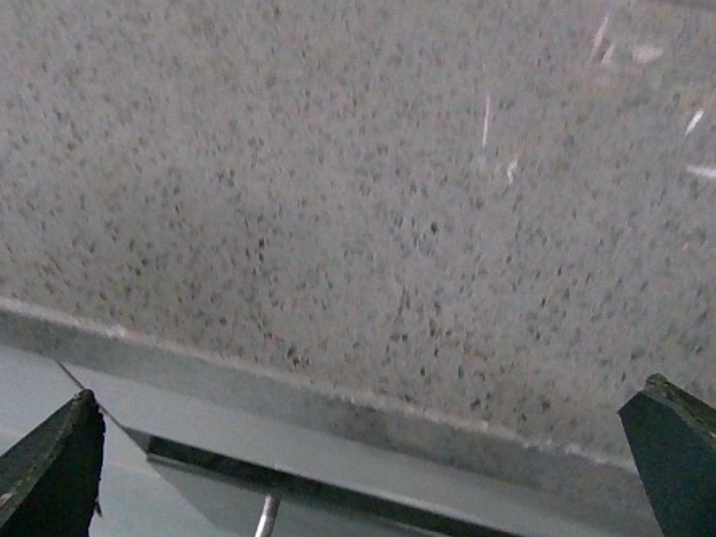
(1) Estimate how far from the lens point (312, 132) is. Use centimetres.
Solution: 20.8
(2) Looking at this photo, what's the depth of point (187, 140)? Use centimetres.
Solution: 20.3
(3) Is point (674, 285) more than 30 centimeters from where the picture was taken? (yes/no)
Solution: no
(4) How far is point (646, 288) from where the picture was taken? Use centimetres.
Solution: 18.3
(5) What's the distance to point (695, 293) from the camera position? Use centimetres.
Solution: 18.3
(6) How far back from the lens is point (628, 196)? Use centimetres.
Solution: 20.0
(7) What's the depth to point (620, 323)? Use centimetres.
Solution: 17.6
